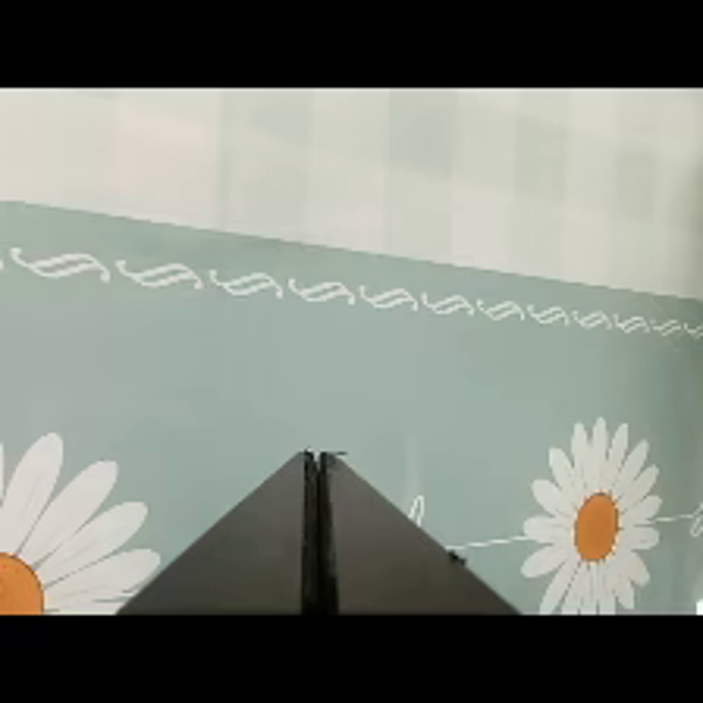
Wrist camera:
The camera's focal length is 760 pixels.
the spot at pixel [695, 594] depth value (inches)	18.8
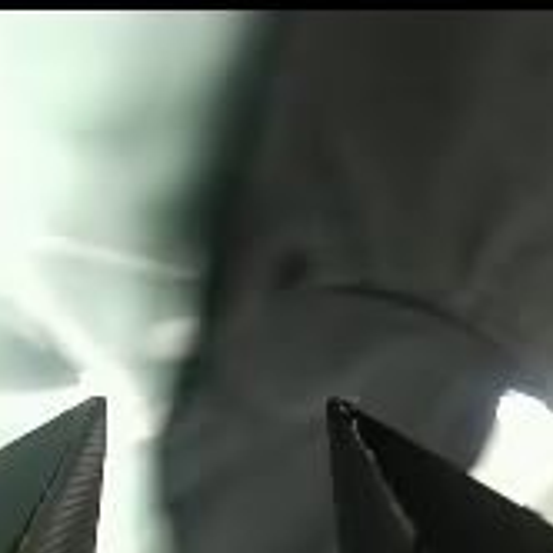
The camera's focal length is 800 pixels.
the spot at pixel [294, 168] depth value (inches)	7.2
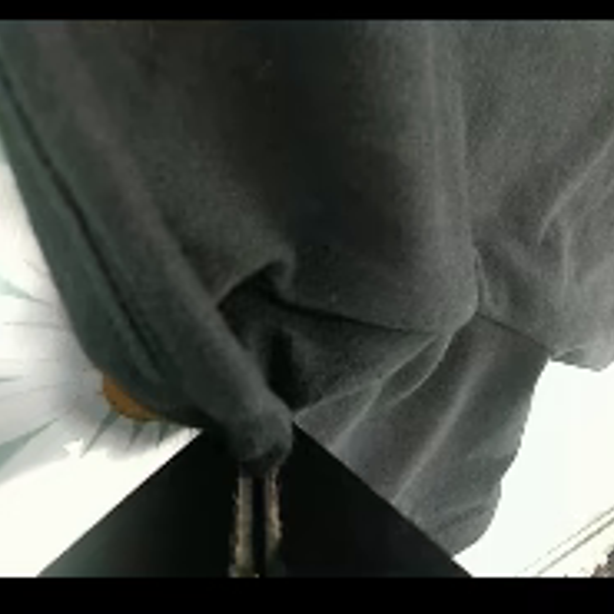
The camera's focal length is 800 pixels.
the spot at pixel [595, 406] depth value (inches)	12.7
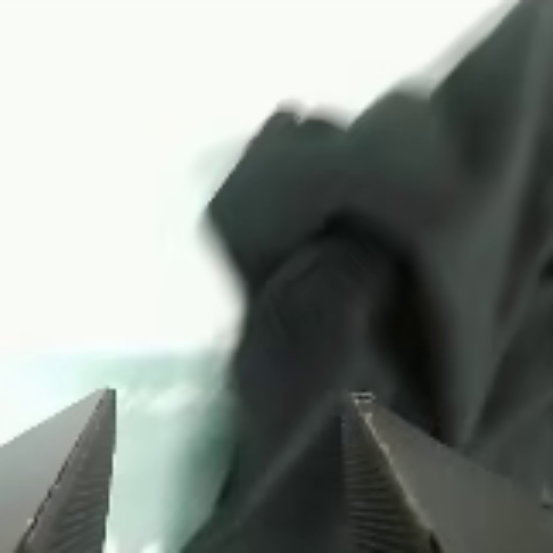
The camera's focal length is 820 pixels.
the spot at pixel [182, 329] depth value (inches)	12.0
